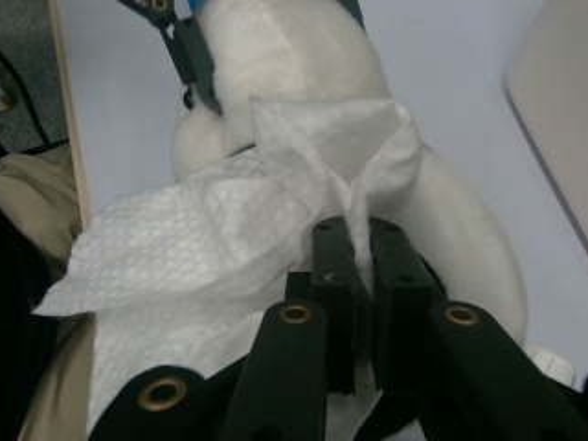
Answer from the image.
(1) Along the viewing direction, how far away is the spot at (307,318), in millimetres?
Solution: 70
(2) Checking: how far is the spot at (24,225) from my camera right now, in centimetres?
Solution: 37.7
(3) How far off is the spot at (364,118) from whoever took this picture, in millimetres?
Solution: 113
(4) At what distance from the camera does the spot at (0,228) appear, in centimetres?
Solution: 35.7
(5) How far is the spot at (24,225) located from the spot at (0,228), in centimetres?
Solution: 2.2
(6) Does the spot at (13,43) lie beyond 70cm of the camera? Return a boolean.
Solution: true
